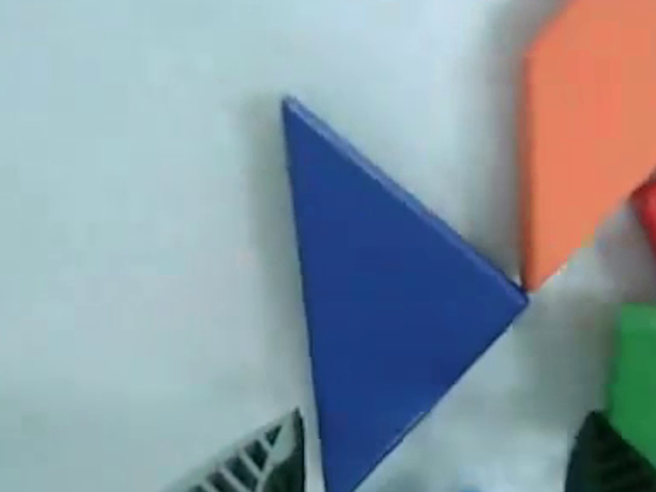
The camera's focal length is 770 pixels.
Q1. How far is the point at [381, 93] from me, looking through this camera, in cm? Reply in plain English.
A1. The range from the camera to the point at [381, 93] is 11.0 cm.

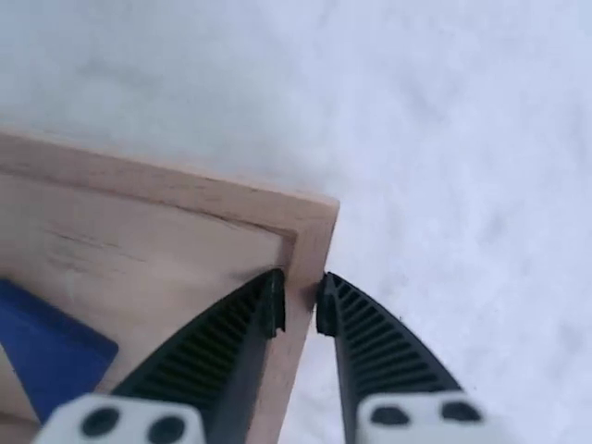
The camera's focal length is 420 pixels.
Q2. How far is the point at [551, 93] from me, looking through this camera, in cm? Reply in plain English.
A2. The range from the camera to the point at [551, 93] is 11.3 cm.

